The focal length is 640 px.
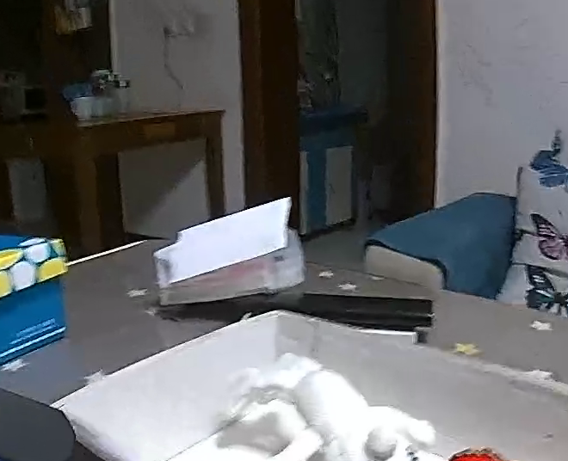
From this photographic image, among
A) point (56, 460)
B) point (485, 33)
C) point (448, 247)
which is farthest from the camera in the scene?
point (485, 33)

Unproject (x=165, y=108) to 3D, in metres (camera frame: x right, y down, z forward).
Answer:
(-0.542, -0.580, 2.939)

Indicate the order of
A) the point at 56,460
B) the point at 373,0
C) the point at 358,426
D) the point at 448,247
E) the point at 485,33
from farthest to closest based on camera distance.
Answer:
the point at 373,0 > the point at 485,33 > the point at 448,247 > the point at 358,426 > the point at 56,460

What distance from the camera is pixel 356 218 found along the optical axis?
3.96m

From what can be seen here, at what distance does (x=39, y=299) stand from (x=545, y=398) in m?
0.43

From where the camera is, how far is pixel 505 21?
78.54 inches

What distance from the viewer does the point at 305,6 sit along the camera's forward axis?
3852mm

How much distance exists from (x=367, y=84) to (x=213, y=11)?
5.192 feet

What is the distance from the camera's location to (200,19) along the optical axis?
2.75 m

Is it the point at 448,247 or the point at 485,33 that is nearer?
the point at 448,247

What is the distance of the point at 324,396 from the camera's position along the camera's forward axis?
348 mm

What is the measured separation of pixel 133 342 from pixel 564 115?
1801mm

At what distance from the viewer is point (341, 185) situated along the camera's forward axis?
12.313 ft

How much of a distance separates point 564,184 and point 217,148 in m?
1.58

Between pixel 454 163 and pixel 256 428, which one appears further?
pixel 454 163

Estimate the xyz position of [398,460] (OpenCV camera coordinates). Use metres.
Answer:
(0.059, 0.114, 0.305)

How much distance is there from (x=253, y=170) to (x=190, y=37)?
68.5 cm

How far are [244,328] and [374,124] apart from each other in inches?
144.66

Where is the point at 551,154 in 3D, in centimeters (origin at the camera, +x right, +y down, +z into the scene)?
(80.2, -25.3, 181.7)

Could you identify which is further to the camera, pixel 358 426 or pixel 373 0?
pixel 373 0

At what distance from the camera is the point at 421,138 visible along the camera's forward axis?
2.27 meters

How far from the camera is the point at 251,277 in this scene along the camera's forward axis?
1.927 ft

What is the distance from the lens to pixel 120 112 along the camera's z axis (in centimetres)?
274.2
